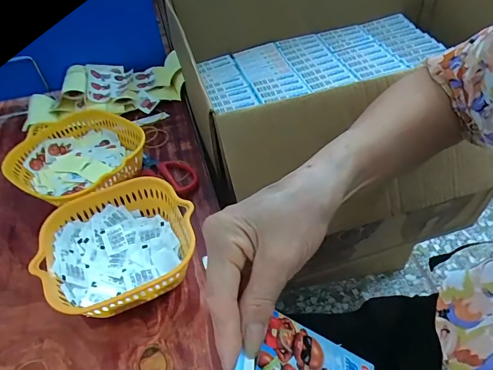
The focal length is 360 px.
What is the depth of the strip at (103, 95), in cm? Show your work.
Edge pixels: (29, 101), (183, 78)
Actual span ~ 25.9 cm
Apparent span = sqrt((183 - 29)**2 + (101 - 78)**2) = 156 px
Distance from the camera = focal length * actual span / apparent span = 360 * 25.9 / 156 = 59.8 cm
